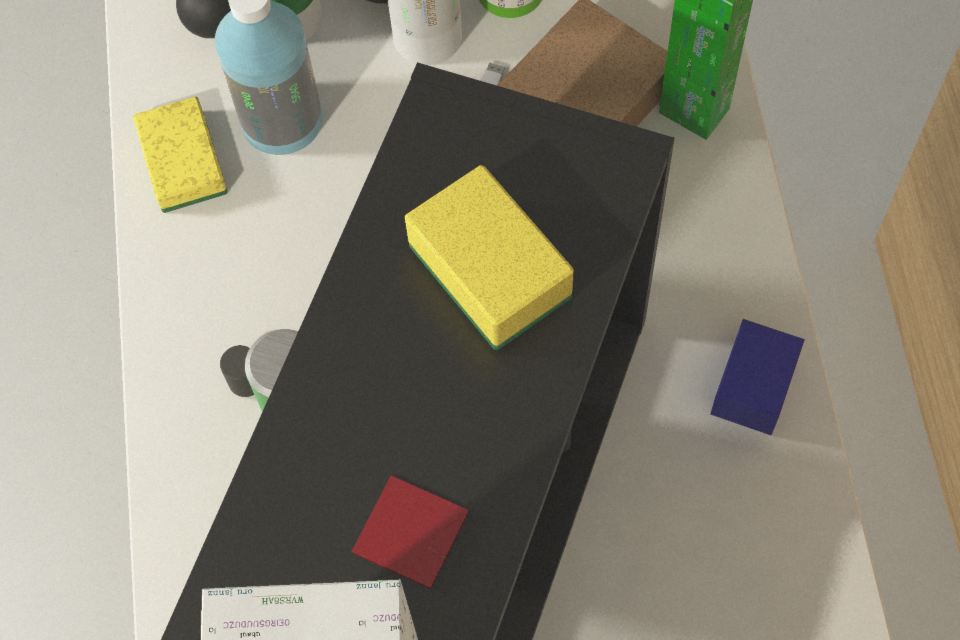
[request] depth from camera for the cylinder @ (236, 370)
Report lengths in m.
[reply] 1.21 m.
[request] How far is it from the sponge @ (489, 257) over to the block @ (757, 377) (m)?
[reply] 0.34 m.
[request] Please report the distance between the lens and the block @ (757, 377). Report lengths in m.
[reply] 1.19 m.
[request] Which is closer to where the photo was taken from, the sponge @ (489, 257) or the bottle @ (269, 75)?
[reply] The sponge.
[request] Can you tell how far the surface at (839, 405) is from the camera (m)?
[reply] 2.07 m.
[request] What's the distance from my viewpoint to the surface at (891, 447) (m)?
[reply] 2.04 m.
